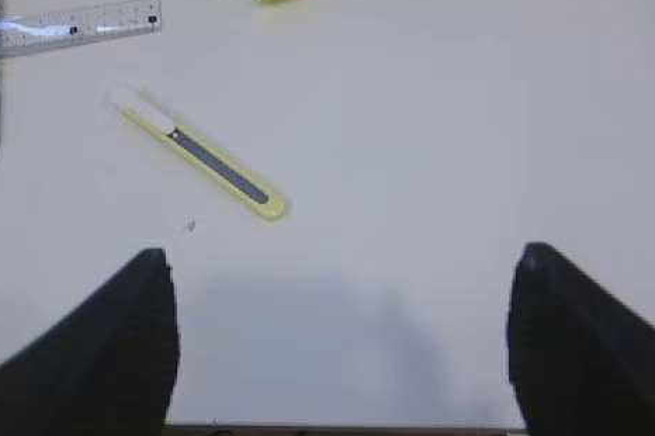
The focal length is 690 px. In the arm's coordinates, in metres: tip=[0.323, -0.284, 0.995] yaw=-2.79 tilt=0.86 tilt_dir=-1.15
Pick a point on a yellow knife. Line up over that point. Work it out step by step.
Yellow knife: at (197, 154)
Spot straight below the gripper: (373, 376)
Gap right in the image ≈ -0.094 m
Gap up in the image ≈ 0.120 m
Image right, in the arm's axes = (cos(yaw), sin(yaw)) = (cos(-2.79), sin(-2.79)) = (-0.939, -0.344)
Image up, in the arm's axes = (-sin(yaw), cos(yaw)) = (0.344, -0.939)
Move = gap right × image right + gap up × image up = -0.094 × (-0.939, -0.344) + 0.120 × (0.344, -0.939) = (0.130, -0.080) m
New position = tip + move = (0.323, -0.284) + (0.130, -0.080) = (0.453, -0.364) m
Length of the move = √(0.130² + (-0.080)²) = 0.153 m
Lined up to begin with (within 0.02 m)? 0.153 ≥ 0.02, so no
